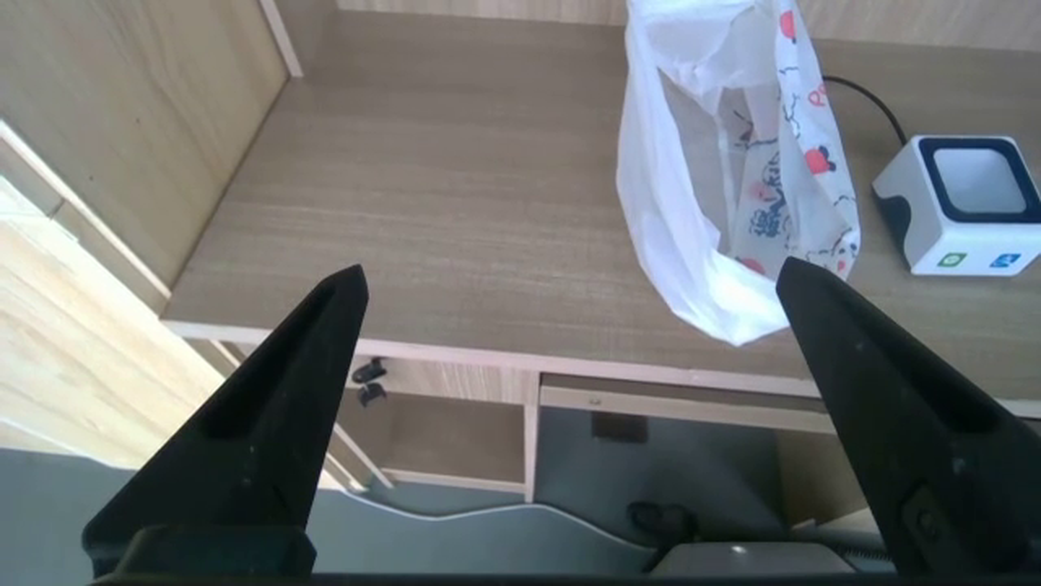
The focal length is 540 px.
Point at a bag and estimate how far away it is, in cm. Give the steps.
Location: (736, 186)
Endpoints: (619, 190), (836, 131)
Span in the image = sqrt((836 - 619)^2 + (190 - 131)^2) = 225 px
True span ≈ 19.9 cm
Distance = focal length * true span / span in the image = 540 * 19.9 / 225 = 47.8 cm
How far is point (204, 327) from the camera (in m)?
0.444
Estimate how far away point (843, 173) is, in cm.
44.5
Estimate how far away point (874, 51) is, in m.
0.667
